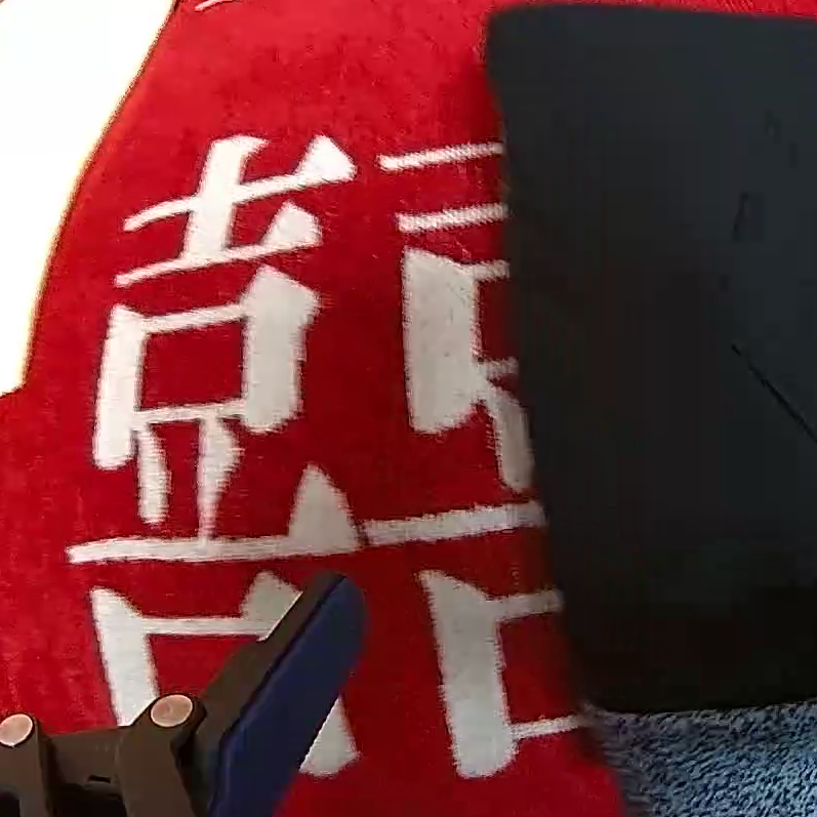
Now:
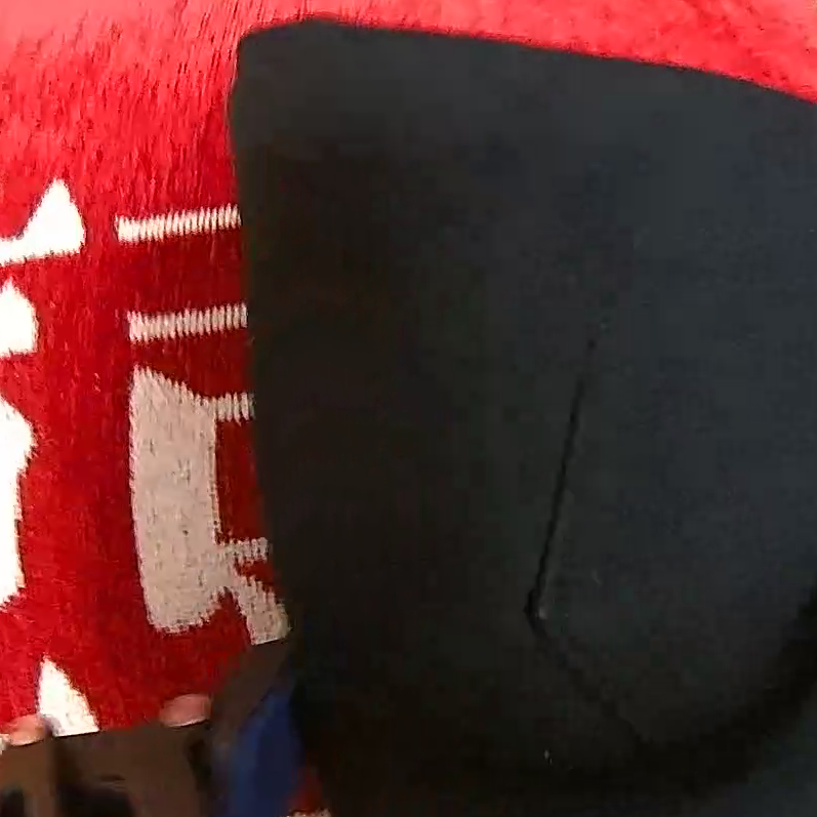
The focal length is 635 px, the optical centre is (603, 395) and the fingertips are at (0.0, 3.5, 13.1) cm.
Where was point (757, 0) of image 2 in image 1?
out of view
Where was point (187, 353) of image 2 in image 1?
[449, 237]
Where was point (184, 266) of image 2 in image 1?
[439, 183]
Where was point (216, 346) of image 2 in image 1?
[474, 232]
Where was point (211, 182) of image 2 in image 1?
[453, 129]
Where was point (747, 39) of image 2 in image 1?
out of view
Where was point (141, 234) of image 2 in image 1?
[402, 164]
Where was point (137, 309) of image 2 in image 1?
[404, 211]
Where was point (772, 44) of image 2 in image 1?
out of view
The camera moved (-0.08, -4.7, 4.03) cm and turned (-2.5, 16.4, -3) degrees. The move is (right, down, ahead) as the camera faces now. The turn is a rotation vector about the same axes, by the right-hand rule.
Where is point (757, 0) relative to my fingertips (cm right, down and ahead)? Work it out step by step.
Match in image 1: out of view, so can't triangulate
Depth ≈ 25.1 cm
Right of the camera ≈ 7.2 cm
Down from the camera ≈ -18.6 cm
Offset = (right, down, depth) − fingertips = (7.2, -18.6, 25.1) − (0.0, 3.5, 13.1) = (7.2, -22.1, 12.0) cm
Is that point where the fingertips would close? no
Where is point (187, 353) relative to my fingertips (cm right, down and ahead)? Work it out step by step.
Match in image 1: (449, 237)
Lens distortion: large, but it has little effect on this depth
Corrected for the turn = (449, 237) rotated by (2.5, -16.4, 3) degrees = (243, 172)
Disparity in y = 172 − 353 = -181 px
Pixels from centre = 172 − 395 = -223 px
Depth = (focal length × move down − pixels from centre × move ahead) / disparity = (635 × (-4.7) − (-223) × 4.03) / (-181) = (-2984.5 − (-898.69)) / (-181) = -2085.81 / (-181) = 11.5 cm
Right of the camera ≈ -9.0 cm
Down from the camera ≈ -0.9 cm
Offset = (right, down, depth) − fingertips = (-9.0, -0.9, 11.5) − (0.0, 3.5, 13.1) = (-9.0, -4.4, -1.6) cm
Is that point where the fingertips would close? no
